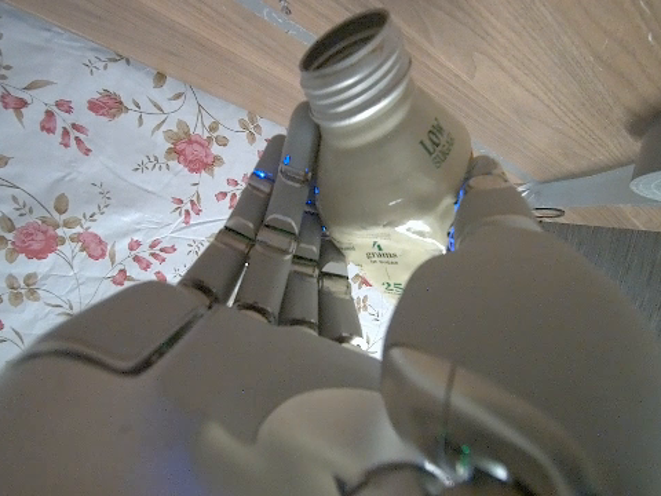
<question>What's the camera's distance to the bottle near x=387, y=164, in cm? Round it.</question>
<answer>approximately 11 centimeters</answer>
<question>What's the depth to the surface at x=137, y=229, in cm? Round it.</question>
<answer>approximately 45 centimeters</answer>
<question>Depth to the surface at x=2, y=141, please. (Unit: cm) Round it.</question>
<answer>approximately 35 centimeters</answer>
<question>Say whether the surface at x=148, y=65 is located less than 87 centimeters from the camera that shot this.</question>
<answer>yes</answer>
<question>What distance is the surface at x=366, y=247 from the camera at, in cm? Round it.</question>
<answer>approximately 13 centimeters</answer>
